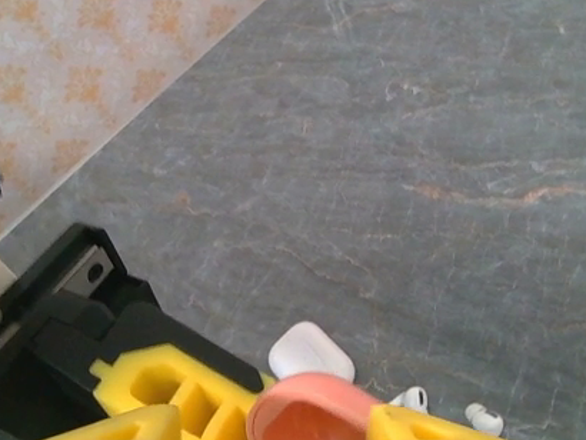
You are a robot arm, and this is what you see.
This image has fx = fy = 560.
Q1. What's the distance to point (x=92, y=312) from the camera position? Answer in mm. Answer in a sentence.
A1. The distance from the camera to point (x=92, y=312) is 138 mm.

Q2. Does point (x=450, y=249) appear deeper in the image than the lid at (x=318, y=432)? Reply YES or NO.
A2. YES

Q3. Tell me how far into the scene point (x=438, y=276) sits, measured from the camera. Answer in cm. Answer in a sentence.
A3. Relative to the camera, point (x=438, y=276) sits at a depth of 40.2 cm.

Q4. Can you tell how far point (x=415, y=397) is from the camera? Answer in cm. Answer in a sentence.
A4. From where the picture was taken, point (x=415, y=397) is about 34.2 cm away.

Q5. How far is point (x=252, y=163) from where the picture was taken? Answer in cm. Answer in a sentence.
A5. From the lens, point (x=252, y=163) is about 54.5 cm away.

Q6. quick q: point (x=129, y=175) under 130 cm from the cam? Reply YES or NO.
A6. YES

